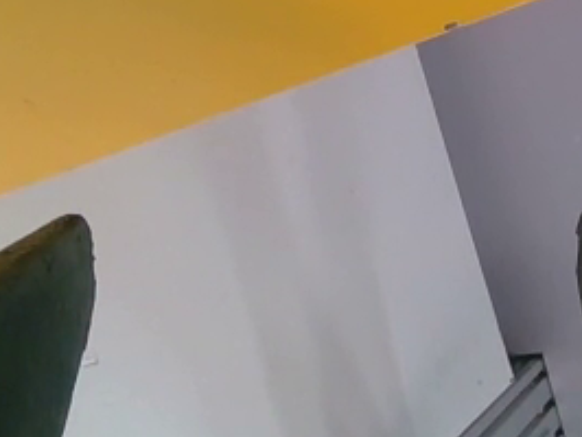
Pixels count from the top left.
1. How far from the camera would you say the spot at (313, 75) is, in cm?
Roughly 22.5 centimeters.
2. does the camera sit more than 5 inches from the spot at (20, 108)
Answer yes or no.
Yes.
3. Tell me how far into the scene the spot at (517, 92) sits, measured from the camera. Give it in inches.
Roughly 31.6 inches.
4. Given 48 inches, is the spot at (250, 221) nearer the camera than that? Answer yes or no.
Yes.
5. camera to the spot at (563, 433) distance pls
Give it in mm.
Roughly 855 millimeters.
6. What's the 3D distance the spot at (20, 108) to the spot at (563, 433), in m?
Roughly 0.731 meters.
